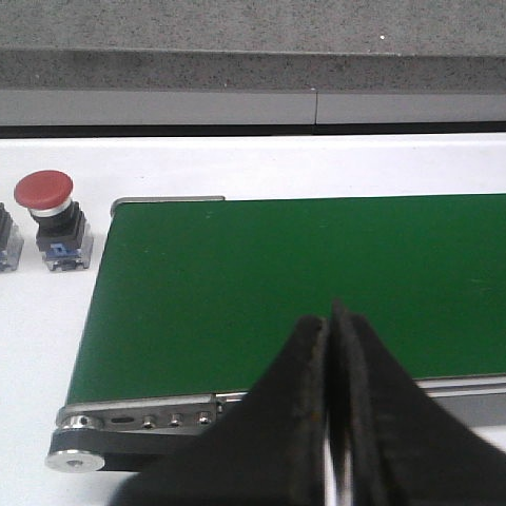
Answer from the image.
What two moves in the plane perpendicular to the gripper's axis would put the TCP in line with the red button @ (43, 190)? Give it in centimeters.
Shift 19.5 cm to the left and 2.9 cm down.
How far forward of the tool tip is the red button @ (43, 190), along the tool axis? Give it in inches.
About 10.2 in.
